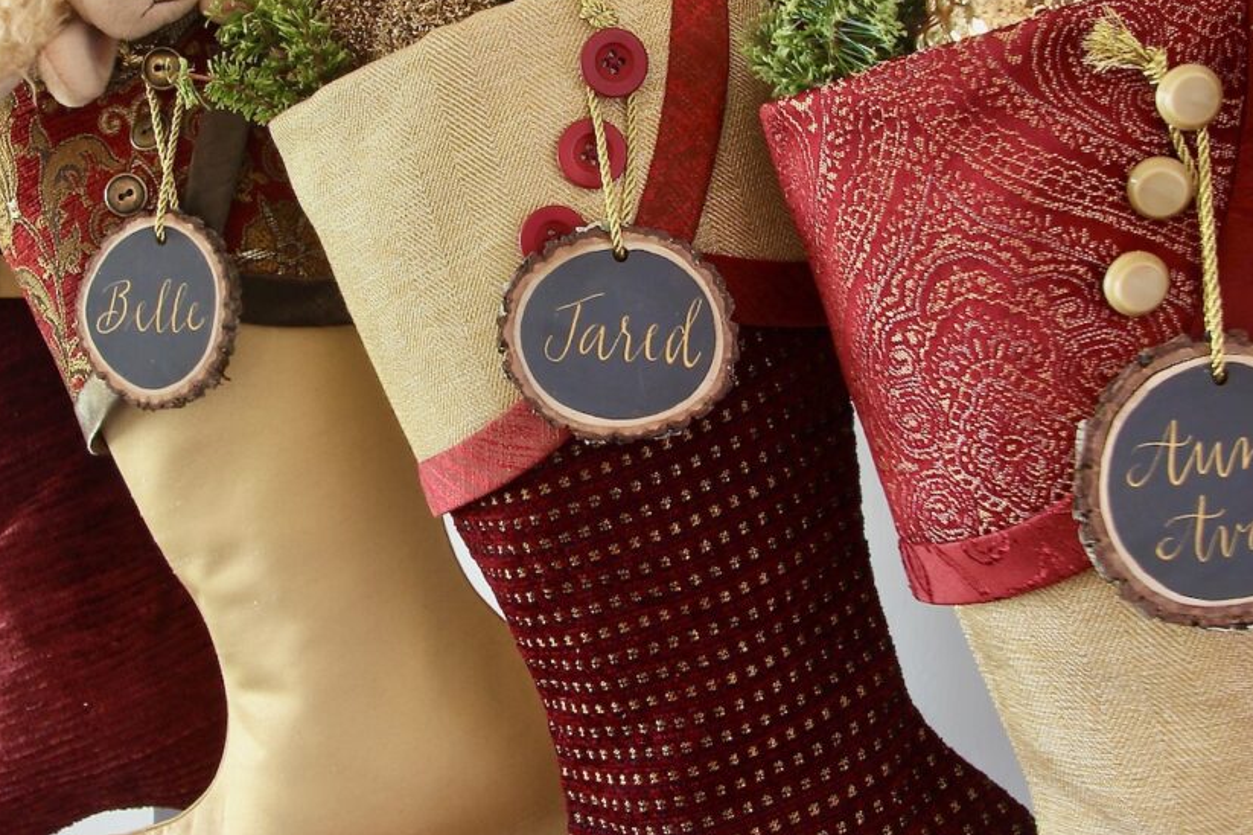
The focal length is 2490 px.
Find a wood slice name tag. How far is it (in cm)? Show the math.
Pixel: (620, 334)
Opposite edges: (501, 316), (734, 354)
Size in the image = √((734 − 501)² + (354 − 316)²) = 236 px
Actual size ≈ 8.9 cm
Distance from the camera = focal length × actual size / size in the image = 2490 × 8.9 / 236 = 93.9 cm
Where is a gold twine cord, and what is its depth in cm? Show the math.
Pixel: (1194, 159)
Opposite edges: (1113, 11), (1223, 383)
Size in the image = √((1223 − 1113)² + (383 − 11)²) = 388 px
Actual size ≈ 12.9 cm
Distance from the camera = focal length × actual size / size in the image = 2490 × 12.9 / 388 = 82.8 cm
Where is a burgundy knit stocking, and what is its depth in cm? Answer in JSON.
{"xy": [25, 639], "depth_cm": 122.5}
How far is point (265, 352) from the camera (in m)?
1.086
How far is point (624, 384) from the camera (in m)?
0.930
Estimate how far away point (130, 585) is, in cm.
124.2
